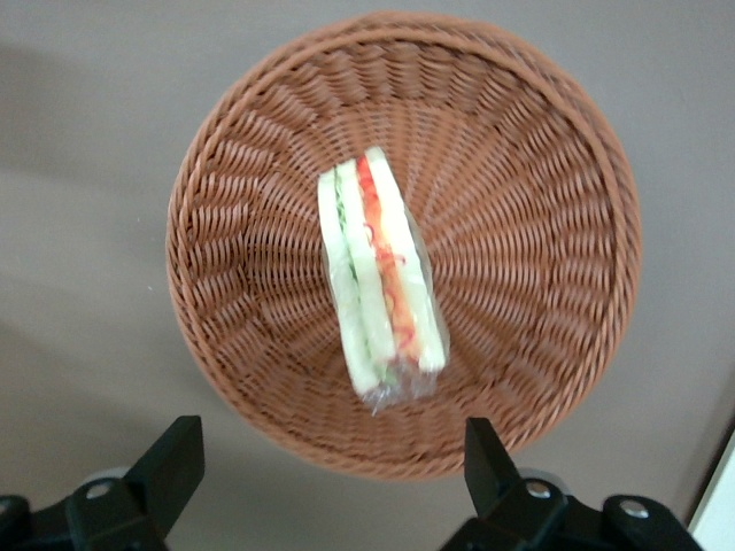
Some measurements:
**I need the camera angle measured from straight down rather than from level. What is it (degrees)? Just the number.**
11

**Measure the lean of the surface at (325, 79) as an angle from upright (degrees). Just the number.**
31

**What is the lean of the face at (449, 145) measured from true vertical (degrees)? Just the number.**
84

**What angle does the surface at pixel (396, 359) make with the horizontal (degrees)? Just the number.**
24

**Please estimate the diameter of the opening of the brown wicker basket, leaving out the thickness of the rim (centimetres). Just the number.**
27.5

